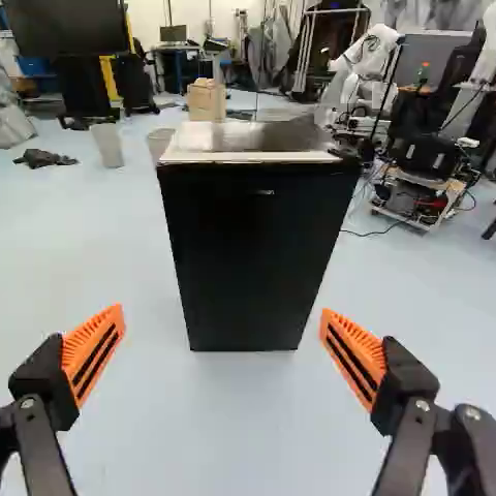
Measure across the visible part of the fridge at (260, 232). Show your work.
Actual size ~ 47.1 cm
Opposite edges: (170, 246), (343, 220)
Size in the image = sqrt((343 - 170)**2 + (246 - 220)**2) = 175 px
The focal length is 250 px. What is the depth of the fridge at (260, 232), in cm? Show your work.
Depth = focal length * actual size / size in the image = 250 * 47.1 / 175 = 67.3 cm
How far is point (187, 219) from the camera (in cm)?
64.2
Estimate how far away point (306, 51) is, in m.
4.76
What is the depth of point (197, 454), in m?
0.79
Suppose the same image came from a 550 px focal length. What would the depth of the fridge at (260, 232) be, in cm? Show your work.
Depth = focal length * actual size / size in the image = 550 * 47.1 / 175 = 148.0 cm
